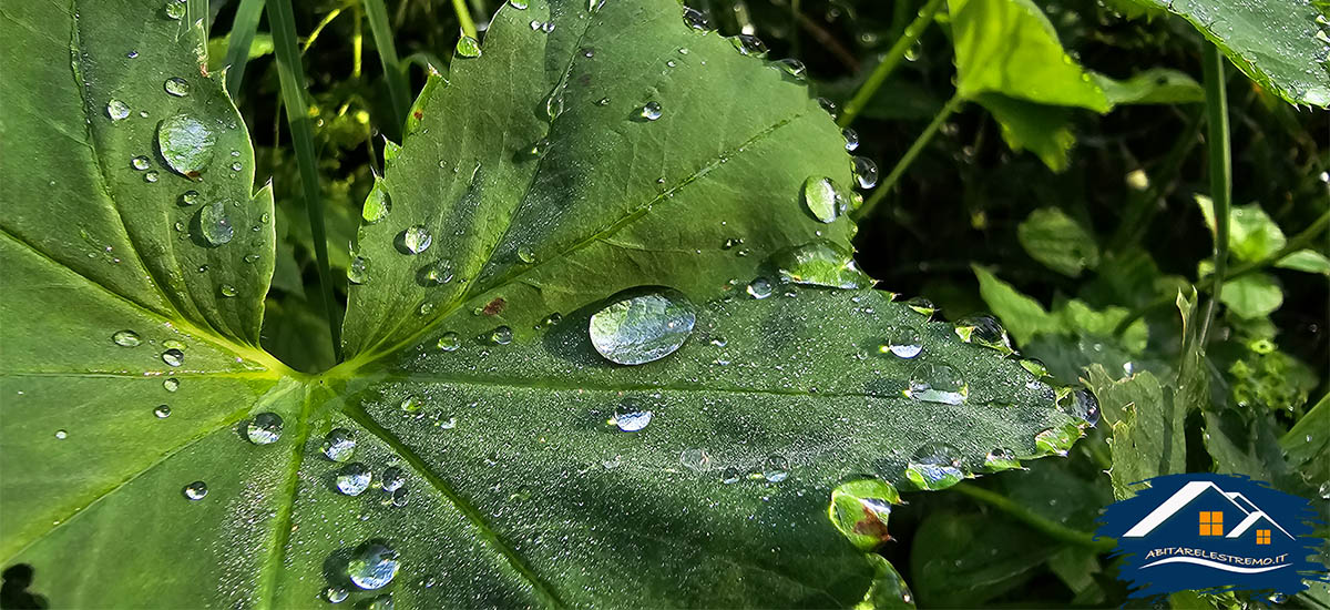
Give me the depth of the plant stem seen at 1216,171. Reply in plain English.
=> About 12.8 cm.
If I'm looking through this camera, how far away is the water droplet seen at 643,325? Reply in plain English.
=> Around 10.1 cm.
I want to know how far the small green leaf seen at 1057,241 is from the camera. Reply in plain English.
=> It's roughly 16.0 cm from the lens.
Tell me how far into the scene pixel 628,186 sits, measured from the camera. Reply in plain English.
=> 10.3 cm.
Tell me the distance between the plant stem seen at 1216,171 and the small green leaf seen at 1057,241. Reply in plain English.
=> Looks like 3.3 cm.
What is the distance between the camera and pixel 951,346? Reply in plain English.
=> Depth: 9.9 cm.
How far does the camera sit from pixel 471,372? Reply in plain English.
=> 9.9 cm or so.
What's the distance from my viewpoint to pixel 724,129? Reply in plain English.
=> 10.5 cm from the camera.
